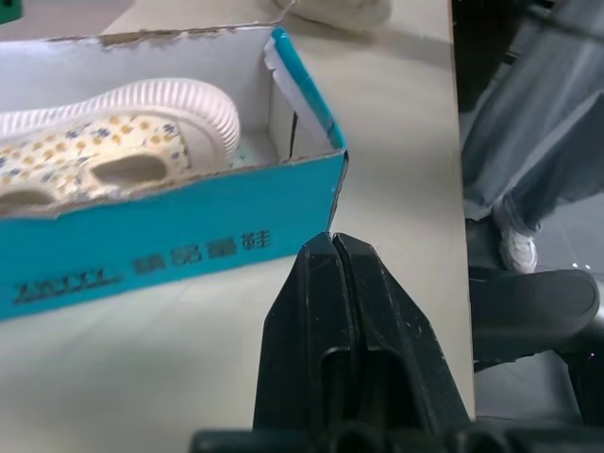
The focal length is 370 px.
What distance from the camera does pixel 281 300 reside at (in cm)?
7.4

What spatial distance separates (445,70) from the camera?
0.39 meters

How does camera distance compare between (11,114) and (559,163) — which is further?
(559,163)

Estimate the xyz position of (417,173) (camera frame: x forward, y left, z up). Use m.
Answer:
(0.297, -0.092, 0.043)

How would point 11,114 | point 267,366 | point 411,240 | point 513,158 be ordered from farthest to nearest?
point 513,158 → point 411,240 → point 11,114 → point 267,366

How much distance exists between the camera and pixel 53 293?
0.19 meters

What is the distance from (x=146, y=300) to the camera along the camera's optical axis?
21.7cm

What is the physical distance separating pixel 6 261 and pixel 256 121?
0.616 feet

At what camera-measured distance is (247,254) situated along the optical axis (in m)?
0.23

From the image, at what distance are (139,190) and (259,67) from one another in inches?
5.83

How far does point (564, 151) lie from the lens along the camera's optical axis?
33.96 inches

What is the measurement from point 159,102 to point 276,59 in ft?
0.26

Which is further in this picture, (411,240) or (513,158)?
(513,158)

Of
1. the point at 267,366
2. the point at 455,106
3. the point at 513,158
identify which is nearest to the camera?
the point at 267,366

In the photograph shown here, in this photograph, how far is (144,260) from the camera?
19.8cm

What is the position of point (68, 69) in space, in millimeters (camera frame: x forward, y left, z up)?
(225, 144, 97)

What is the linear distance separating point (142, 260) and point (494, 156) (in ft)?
2.86

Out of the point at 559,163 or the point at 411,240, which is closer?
the point at 411,240

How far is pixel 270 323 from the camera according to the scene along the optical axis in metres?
0.07

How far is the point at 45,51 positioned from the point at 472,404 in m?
0.32

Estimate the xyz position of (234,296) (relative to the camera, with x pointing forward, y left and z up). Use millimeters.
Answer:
(223, 41, -42)

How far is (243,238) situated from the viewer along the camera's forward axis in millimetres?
213

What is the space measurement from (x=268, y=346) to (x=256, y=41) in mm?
235
